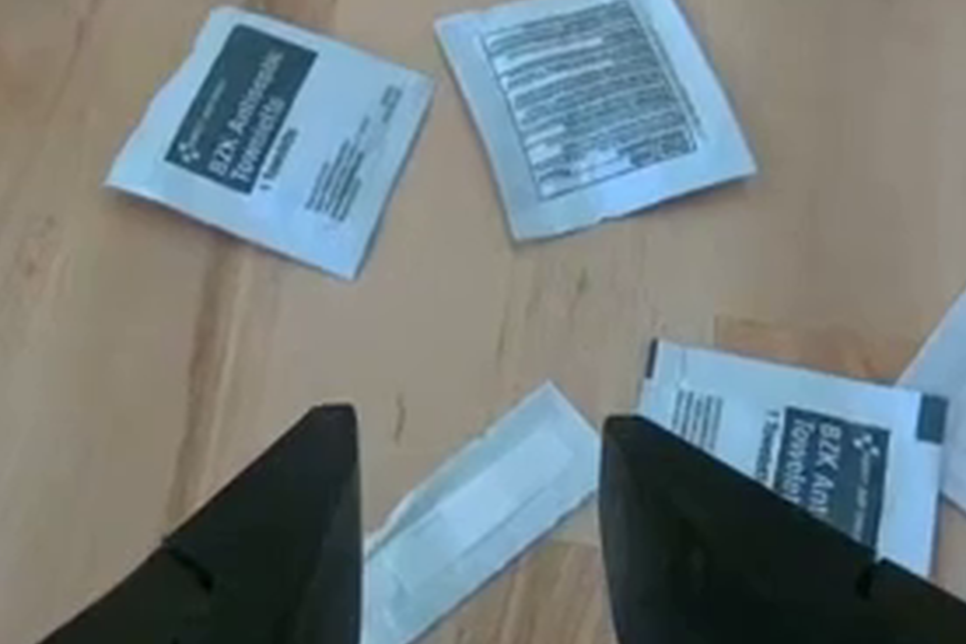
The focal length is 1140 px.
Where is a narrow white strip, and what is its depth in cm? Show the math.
Location: (463, 519)
Opposite edges: (424, 483), (497, 572)
Apparent size = sqrt((497 - 424)^2 + (572 - 483)^2) = 115 px
Real size: about 2.1 cm
Depth = focal length * real size / apparent size = 1140 * 2.1 / 115 = 20.8 cm
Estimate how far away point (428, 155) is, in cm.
24.1
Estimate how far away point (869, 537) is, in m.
0.21
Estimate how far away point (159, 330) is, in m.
0.23
